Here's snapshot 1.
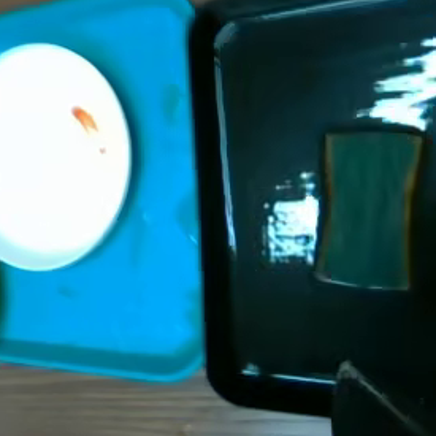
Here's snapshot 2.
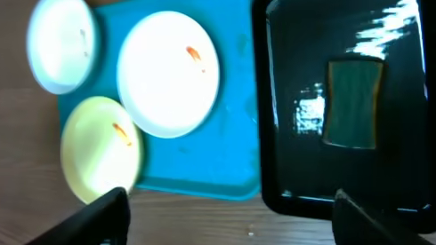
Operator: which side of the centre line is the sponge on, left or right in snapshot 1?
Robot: right
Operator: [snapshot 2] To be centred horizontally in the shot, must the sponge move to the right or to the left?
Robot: left
